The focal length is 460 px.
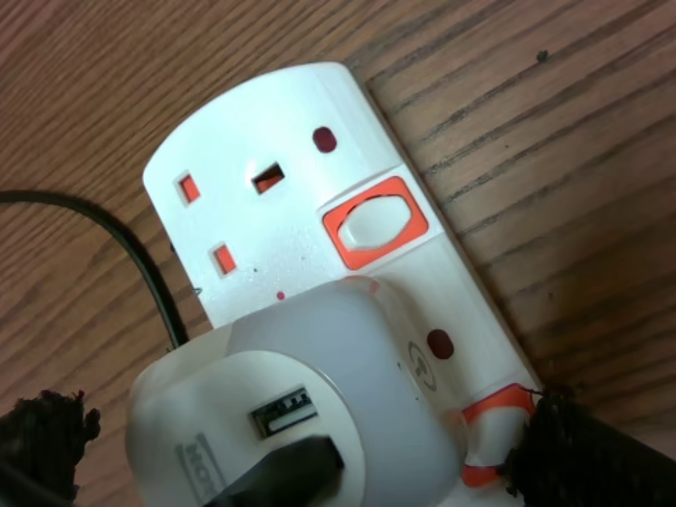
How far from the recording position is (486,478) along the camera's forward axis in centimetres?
10.2

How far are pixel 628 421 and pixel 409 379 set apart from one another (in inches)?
2.91

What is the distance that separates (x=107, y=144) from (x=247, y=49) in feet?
0.21

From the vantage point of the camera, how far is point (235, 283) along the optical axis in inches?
4.67

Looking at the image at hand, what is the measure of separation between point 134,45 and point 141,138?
1.31 inches

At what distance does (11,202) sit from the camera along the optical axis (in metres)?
0.18

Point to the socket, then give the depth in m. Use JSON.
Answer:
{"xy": [286, 213], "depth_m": 0.112}

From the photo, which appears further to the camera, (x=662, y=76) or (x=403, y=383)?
(x=662, y=76)

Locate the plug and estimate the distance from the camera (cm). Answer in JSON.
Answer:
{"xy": [286, 368], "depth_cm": 7.8}

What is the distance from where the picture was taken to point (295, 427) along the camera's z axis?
0.255 ft

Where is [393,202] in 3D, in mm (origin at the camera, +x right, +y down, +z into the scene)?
(13, -12, 109)

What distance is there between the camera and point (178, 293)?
0.513 ft

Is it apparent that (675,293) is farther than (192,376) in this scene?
Yes

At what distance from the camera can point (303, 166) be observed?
111 mm

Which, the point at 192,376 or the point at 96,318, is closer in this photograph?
the point at 192,376

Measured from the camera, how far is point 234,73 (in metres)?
0.14

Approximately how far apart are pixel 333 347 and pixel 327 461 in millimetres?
18

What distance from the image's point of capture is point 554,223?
11.8 cm

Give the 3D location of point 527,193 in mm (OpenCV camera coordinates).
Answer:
(48, -15, 119)
